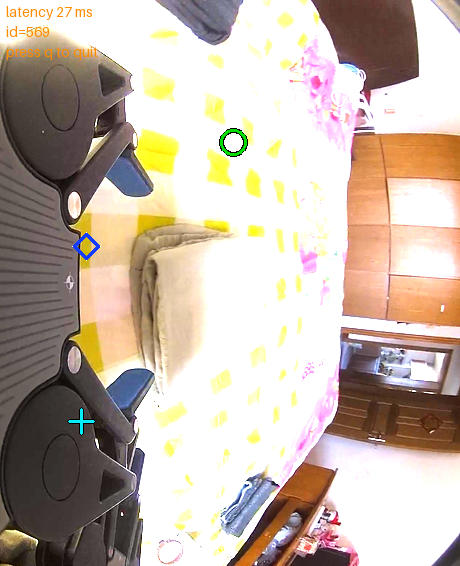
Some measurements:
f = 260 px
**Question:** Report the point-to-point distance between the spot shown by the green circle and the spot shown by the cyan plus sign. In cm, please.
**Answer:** roughly 44.6 cm

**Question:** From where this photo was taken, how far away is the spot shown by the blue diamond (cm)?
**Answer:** Roughly 23.7 cm.

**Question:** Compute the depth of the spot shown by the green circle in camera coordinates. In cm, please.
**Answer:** 40.1 cm.

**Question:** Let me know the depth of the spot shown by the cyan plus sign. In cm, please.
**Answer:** The camera is 5.8 cm from the spot shown by the cyan plus sign.

